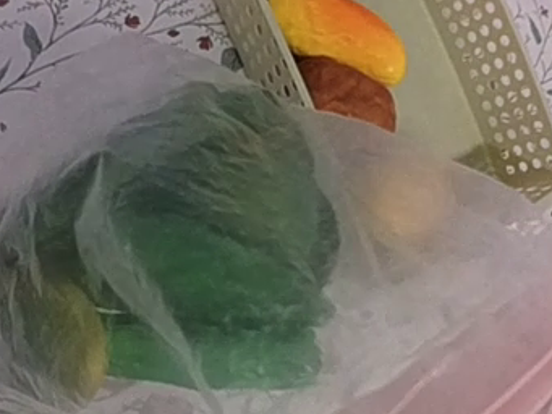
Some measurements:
Input: When you look at this photo, can you tell me which of the two, the point at <50, 57> or the point at <426, 135>, is positioned farther away from the camera that took it?
Output: point at <426, 135>
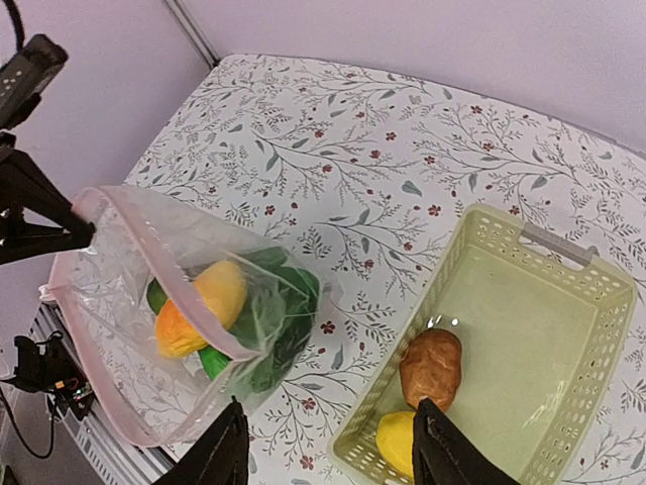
Input: When you look at this photo, can you tell me which of the two, the point at <518, 75> or the point at <86, 57>, is positioned farther away from the camera that took it?
Output: point at <86, 57>
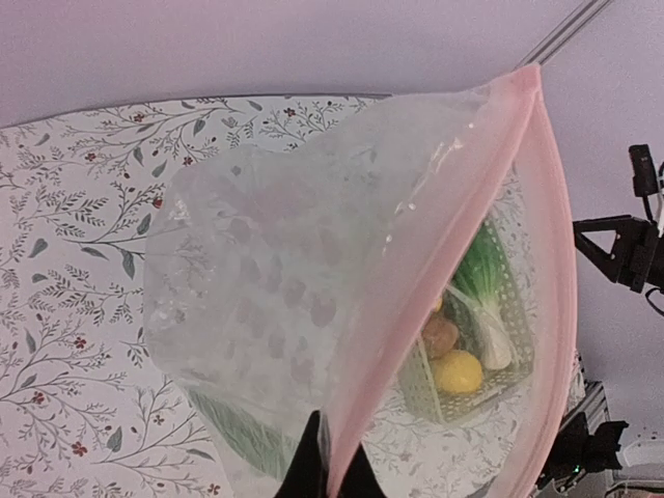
Input: When you look at this photo, can you tell me which of the two, the point at <133, 113> or the point at <123, 38>, is positioned farther away from the camera that took it?
Output: point at <133, 113>
